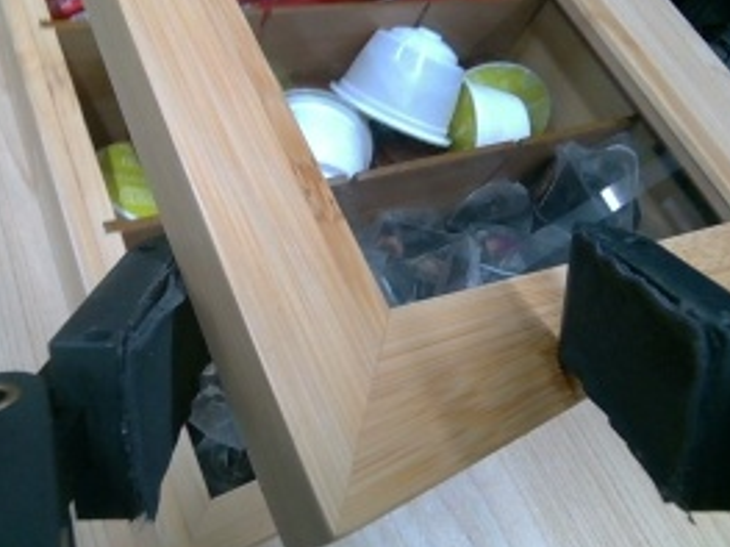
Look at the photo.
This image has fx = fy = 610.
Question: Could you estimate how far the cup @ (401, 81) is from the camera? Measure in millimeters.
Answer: 218 mm.

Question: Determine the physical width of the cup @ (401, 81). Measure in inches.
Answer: 1.6 in.

